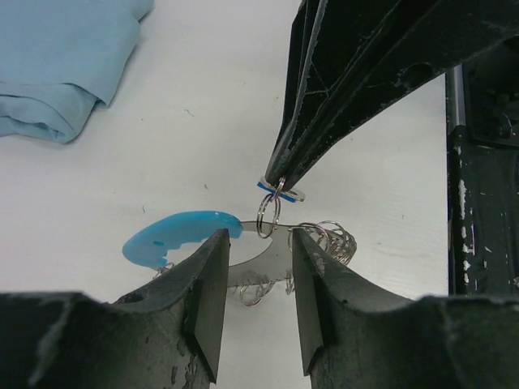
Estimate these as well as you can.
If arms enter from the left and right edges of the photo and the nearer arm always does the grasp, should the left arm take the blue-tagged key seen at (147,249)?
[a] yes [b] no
a
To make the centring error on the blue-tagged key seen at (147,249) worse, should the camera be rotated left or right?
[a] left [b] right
b
